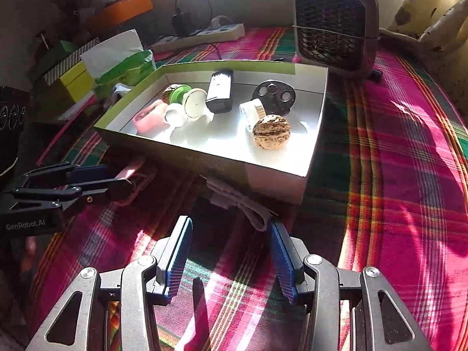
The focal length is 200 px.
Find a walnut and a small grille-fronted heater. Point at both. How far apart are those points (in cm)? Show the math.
Walnut: pixel (272, 131), depth ≈ 15.0 cm
Small grille-fronted heater: pixel (336, 13), depth ≈ 15.6 cm
Gap across the image ≈ 17.7 cm
Depth gap = 15.6 − 15.0 = 0.6 cm
Distance = √(gap across the image² + depth gap²) = √(17.7² + 0.6²) = 17.7 cm
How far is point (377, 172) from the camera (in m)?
0.13
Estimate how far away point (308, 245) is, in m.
0.12
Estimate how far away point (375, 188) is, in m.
0.12
